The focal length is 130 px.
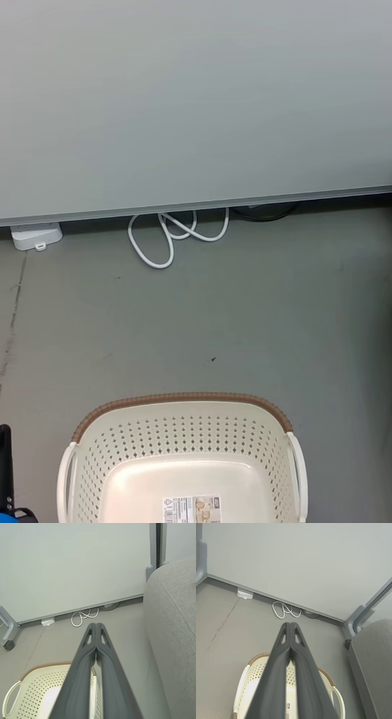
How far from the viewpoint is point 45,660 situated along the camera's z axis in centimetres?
71.0

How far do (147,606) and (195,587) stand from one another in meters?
0.162

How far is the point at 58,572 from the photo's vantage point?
700 millimetres

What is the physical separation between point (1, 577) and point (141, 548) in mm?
752

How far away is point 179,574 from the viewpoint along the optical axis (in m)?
0.341

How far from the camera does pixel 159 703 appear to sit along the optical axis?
1.436 ft

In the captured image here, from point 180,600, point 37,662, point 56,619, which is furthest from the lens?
point 56,619

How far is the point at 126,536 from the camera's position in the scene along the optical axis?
591mm

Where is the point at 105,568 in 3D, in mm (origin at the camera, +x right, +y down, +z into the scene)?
(36, -273, 688)

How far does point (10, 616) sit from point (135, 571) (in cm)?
85.7

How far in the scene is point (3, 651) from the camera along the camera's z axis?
855 mm

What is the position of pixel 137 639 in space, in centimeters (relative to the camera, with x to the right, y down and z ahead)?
(19.1, 9.1, 65.5)

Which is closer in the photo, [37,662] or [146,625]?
[146,625]

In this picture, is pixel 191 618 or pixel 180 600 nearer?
pixel 191 618

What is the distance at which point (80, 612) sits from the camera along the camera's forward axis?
929mm

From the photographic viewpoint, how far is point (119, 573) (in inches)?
27.77

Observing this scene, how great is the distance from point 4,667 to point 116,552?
88.0cm

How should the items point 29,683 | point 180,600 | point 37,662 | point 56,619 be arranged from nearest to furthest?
1. point 180,600
2. point 29,683
3. point 37,662
4. point 56,619

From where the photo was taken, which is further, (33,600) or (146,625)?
(33,600)

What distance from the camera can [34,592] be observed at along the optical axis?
777mm

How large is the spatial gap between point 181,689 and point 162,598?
20.7cm

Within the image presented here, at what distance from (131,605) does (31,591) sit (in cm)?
61.7

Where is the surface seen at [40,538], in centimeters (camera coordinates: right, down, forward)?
(-26.5, -37.7, 59.3)
